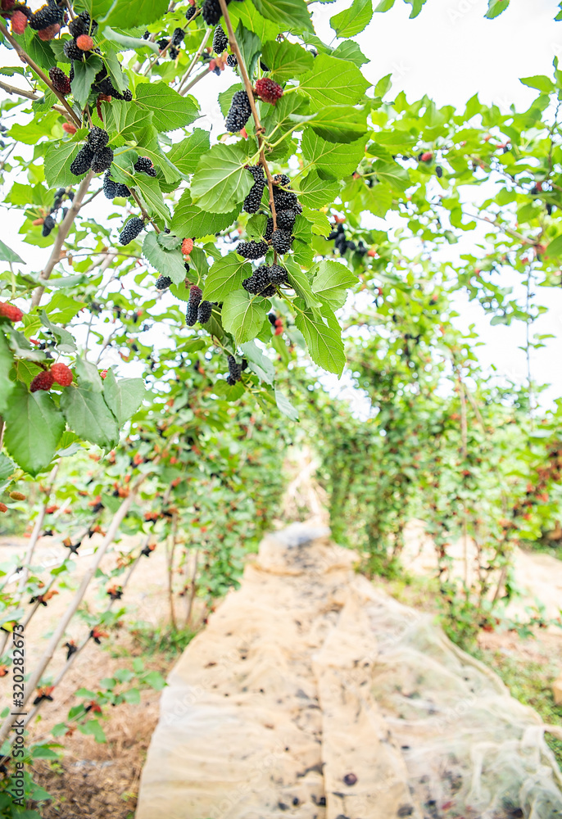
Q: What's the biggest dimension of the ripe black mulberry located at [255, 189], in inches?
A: It measures roughly 0.9 inches.
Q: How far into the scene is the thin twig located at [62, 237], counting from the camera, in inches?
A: Roughly 13.7 inches.
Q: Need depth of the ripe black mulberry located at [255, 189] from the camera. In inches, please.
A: I'd estimate 9.0 inches.
